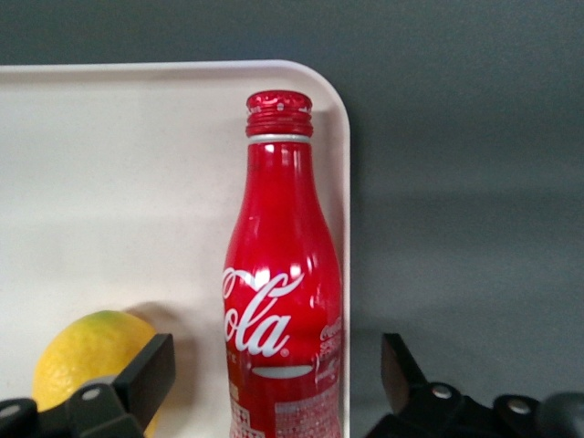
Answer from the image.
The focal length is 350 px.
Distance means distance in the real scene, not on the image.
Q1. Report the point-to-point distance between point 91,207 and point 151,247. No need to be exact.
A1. approximately 4 cm

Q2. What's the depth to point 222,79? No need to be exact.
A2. approximately 18 cm

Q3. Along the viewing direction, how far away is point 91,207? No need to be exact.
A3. approximately 19 cm

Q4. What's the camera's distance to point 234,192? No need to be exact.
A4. approximately 19 cm

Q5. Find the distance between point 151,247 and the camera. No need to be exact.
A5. approximately 19 cm

